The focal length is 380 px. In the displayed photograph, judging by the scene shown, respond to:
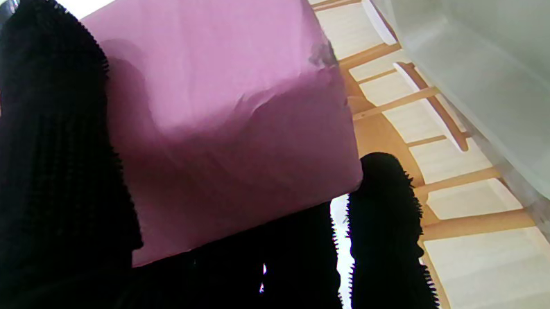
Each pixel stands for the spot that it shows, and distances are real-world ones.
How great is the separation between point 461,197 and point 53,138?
42.8 centimetres

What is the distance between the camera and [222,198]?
96 mm

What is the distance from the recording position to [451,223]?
40.7 cm

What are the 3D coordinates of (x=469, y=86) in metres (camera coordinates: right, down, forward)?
(0.141, -0.050, 0.305)

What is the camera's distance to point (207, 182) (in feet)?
0.300

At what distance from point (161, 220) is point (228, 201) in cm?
2.0

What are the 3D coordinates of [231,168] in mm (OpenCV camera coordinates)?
(-11, 3, 89)

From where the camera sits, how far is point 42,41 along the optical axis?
2.97 inches

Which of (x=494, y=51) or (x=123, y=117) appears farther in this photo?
(x=494, y=51)

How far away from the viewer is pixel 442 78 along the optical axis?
0.327 m

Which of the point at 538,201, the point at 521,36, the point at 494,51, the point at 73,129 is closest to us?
the point at 73,129

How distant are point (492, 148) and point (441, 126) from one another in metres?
0.068

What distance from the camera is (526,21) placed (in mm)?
252

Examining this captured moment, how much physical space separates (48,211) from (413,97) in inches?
19.60

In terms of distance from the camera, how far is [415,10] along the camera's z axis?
352mm

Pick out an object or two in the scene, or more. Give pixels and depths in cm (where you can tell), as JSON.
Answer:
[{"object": "tray", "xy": [515, 40], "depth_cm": 27.4}, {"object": "pink jar", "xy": [204, 86]}]

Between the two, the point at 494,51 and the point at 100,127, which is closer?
the point at 100,127

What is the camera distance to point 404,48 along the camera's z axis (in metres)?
0.369
